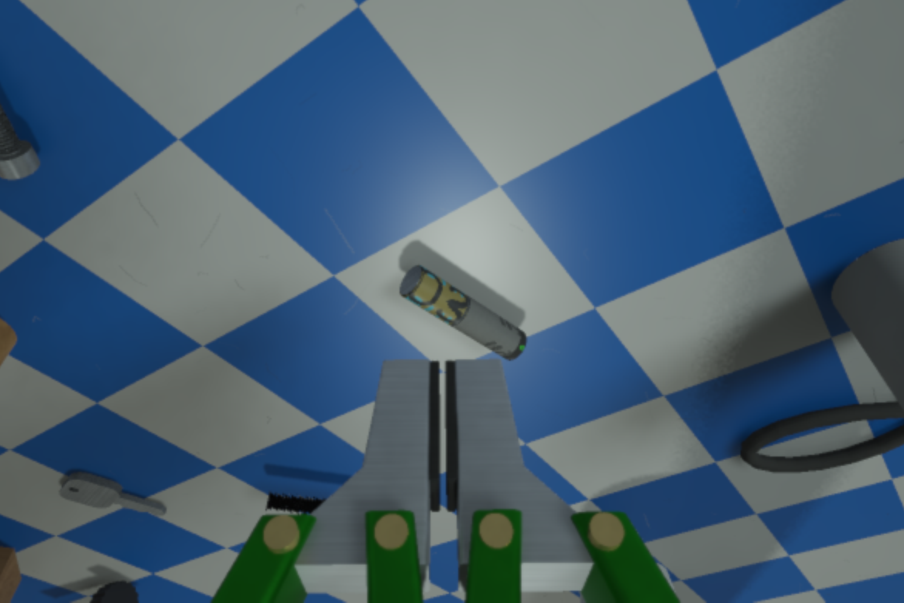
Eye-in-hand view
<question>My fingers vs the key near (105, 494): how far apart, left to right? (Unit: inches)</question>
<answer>left 5.7 in</answer>
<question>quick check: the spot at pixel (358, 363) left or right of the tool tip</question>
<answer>left</answer>
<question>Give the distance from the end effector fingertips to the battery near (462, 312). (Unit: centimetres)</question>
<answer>6.7 cm</answer>
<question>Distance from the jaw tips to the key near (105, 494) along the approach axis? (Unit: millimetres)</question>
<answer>54 mm</answer>
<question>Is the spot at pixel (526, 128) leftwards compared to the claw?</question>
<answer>no</answer>
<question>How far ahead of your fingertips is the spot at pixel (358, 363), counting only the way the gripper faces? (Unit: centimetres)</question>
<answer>6.0 cm</answer>
